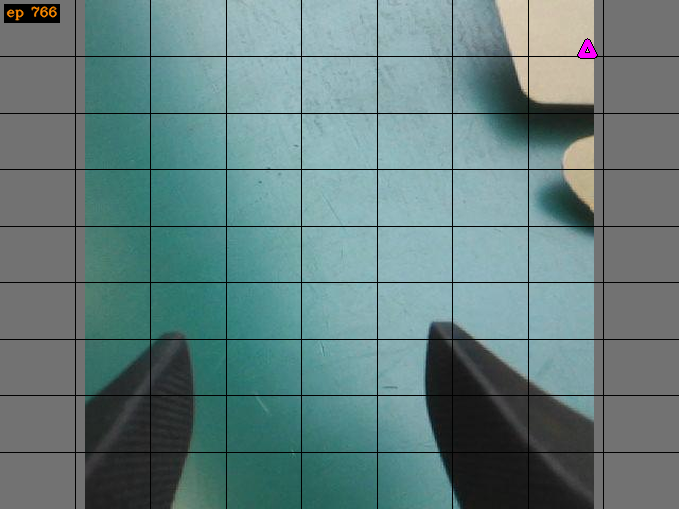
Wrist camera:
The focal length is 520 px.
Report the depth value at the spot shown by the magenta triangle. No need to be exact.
421 mm
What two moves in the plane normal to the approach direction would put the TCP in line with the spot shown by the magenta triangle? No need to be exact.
Right by 228 mm; up by 57 mm
